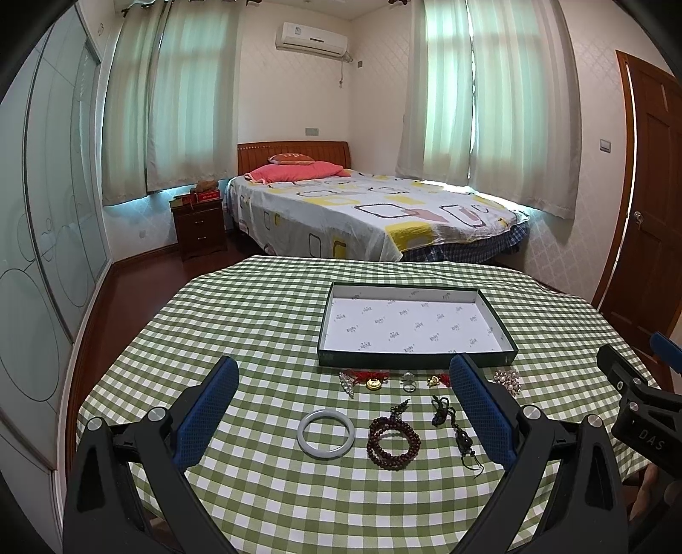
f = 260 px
**Question:** Give the depth of the nightstand near 200,226 relative to the camera.
(A) 3.6 ft (B) 2.1 ft (C) 1.2 ft (D) 6.4 ft
**Answer:** (D) 6.4 ft

**Question:** Depth reading at the bed near 362,209?
(A) 5.9 ft (B) 3.4 ft
**Answer:** (B) 3.4 ft

**Question:** Where along the depth axis is the green-and-white checked cloth near 264,324, counting from the camera?
(A) 1.5 ft (B) 0.7 ft
**Answer:** (A) 1.5 ft

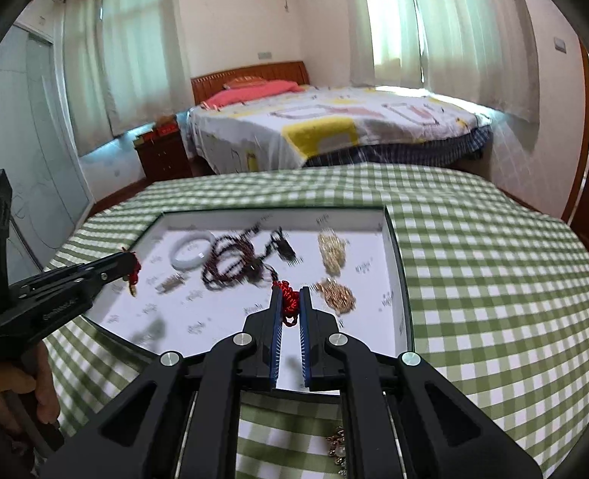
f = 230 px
**Question:** Give the depth of the tray near 272,217 relative to the camera.
(A) 3.6 ft (B) 1.9 ft (C) 1.0 ft
**Answer:** (C) 1.0 ft

**Question:** Depth reading at the point at 192,165?
(A) 1.6 ft (B) 7.0 ft (C) 3.3 ft
**Answer:** (B) 7.0 ft

**Question:** Where along the depth axis is the point at 271,121, counting from the camera?
(A) 2.0 ft (B) 4.4 ft
**Answer:** (A) 2.0 ft

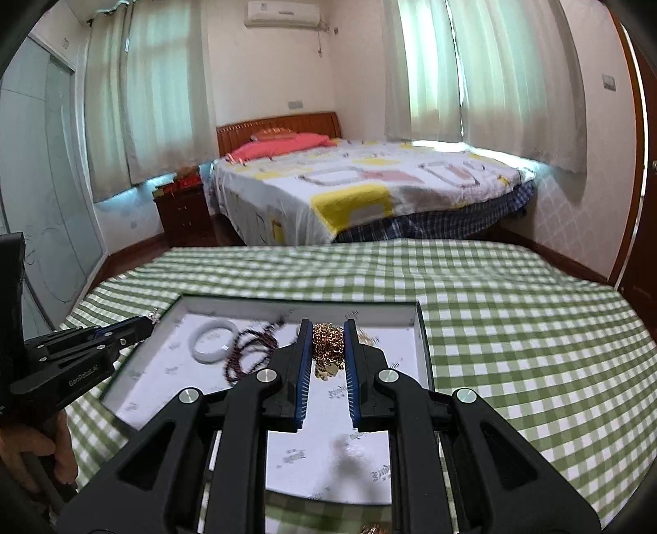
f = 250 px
**Question:** Give the depth of the round pendant near 332,369 relative to the camera.
(A) 0.6 ft (B) 0.4 ft (C) 0.2 ft
**Answer:** (B) 0.4 ft

**Question:** Depth reading at the point at 341,196?
(A) 0.9 ft (B) 1.9 ft (C) 0.5 ft (D) 3.8 ft
**Answer:** (B) 1.9 ft

**Question:** Where along the depth axis is the point at 505,199, counting from the camera?
(A) 6.2 ft (B) 3.2 ft (C) 1.7 ft
**Answer:** (B) 3.2 ft

